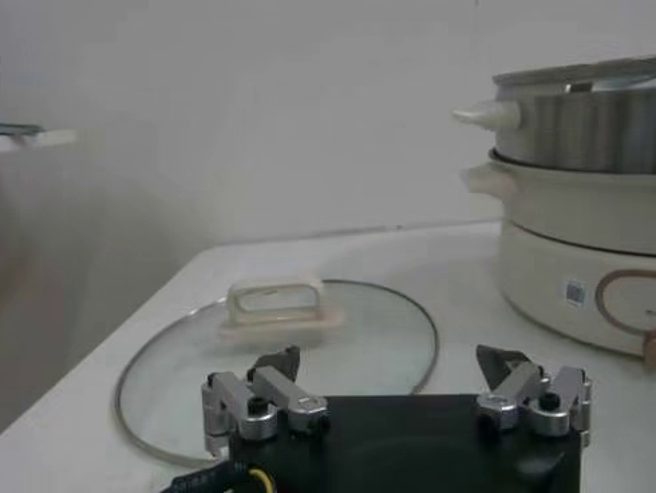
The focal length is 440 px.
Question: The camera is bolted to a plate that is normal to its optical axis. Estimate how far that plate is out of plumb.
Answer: 18 degrees.

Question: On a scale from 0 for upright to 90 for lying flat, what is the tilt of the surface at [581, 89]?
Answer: 1 degree.

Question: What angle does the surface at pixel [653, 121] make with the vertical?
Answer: 1 degree.

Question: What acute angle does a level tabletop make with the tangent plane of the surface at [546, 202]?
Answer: 86 degrees.

